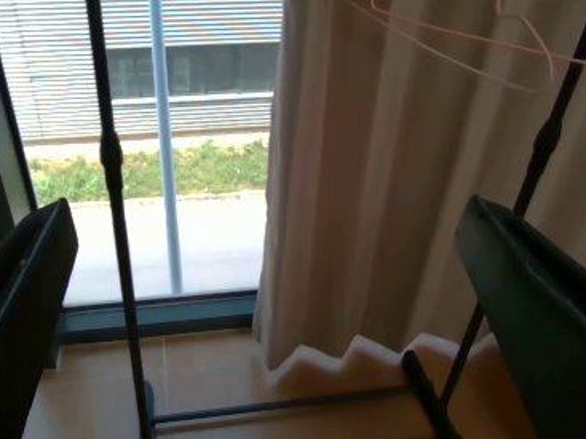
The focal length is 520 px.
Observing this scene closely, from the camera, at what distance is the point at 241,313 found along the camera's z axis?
1584 mm

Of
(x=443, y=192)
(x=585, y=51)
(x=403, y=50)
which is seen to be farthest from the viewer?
(x=443, y=192)

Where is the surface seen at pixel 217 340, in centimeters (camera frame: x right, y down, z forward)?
(-23.1, 37.2, 158.1)

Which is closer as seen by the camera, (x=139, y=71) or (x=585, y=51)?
(x=585, y=51)

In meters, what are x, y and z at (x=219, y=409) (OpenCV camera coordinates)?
(-0.199, 0.516, 1.391)

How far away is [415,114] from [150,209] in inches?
27.99

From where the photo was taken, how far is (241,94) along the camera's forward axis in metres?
1.255

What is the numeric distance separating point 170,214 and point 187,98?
340 millimetres

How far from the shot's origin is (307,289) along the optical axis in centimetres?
137.8

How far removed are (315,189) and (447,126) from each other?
311mm

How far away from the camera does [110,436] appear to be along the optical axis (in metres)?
1.305

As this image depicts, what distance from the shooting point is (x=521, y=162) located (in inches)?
50.46

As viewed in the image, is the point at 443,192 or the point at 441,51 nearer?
the point at 441,51

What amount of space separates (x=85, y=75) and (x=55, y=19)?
13.1 cm

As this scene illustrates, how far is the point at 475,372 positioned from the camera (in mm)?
1614

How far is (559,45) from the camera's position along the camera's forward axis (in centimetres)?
112.8

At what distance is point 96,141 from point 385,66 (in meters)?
0.689

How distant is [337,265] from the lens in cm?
133.5

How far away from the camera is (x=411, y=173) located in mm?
1247

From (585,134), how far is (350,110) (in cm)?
58.0

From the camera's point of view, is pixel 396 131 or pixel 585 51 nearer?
pixel 585 51

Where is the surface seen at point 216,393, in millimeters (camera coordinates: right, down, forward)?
(-214, 486, 1434)

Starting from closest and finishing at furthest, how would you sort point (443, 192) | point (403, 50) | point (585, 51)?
1. point (585, 51)
2. point (403, 50)
3. point (443, 192)
